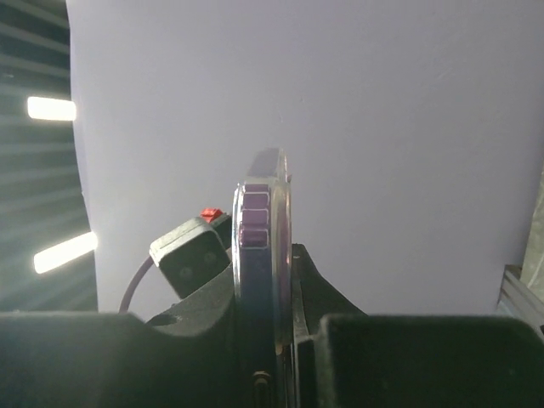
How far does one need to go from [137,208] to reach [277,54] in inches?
16.82

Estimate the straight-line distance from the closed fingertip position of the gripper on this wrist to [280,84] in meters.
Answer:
0.576

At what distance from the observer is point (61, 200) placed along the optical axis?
2509 millimetres

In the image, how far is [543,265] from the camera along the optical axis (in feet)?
1.873

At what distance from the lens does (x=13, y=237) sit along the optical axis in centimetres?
214.8

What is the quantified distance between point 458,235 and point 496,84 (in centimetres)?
27.7

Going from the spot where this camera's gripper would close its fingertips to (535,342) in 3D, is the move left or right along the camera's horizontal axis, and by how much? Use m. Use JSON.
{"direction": "right", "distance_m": 0.021}

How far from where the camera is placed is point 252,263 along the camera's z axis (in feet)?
0.282

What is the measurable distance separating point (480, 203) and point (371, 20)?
38.4cm

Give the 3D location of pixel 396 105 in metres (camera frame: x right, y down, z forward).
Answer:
(0.223, -0.175, 0.645)

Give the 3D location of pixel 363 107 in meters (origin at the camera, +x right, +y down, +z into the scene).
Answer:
(0.166, -0.174, 0.657)

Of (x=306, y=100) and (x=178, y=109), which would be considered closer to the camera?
(x=306, y=100)

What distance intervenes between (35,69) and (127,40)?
6.399 feet

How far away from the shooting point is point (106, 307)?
34.57 inches

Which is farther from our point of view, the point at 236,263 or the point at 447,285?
the point at 447,285

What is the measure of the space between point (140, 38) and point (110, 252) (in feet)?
1.495

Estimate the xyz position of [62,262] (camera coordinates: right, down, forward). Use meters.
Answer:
(-1.346, 0.376, 2.439)

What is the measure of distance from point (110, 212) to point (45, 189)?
1883 mm

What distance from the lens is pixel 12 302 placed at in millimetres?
2158

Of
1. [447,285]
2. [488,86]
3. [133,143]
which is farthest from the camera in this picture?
[133,143]

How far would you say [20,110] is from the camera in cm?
215.4

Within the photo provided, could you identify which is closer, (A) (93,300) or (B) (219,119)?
(B) (219,119)

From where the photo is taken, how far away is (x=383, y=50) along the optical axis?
62.6cm

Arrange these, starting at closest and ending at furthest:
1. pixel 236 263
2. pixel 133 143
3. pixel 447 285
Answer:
pixel 236 263, pixel 447 285, pixel 133 143

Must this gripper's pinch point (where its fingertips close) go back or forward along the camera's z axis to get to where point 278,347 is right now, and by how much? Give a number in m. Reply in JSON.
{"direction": "back", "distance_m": 0.062}

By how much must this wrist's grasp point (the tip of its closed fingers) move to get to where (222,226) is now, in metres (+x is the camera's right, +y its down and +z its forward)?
(-0.035, -0.003, 0.100)

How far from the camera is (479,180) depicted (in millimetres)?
651
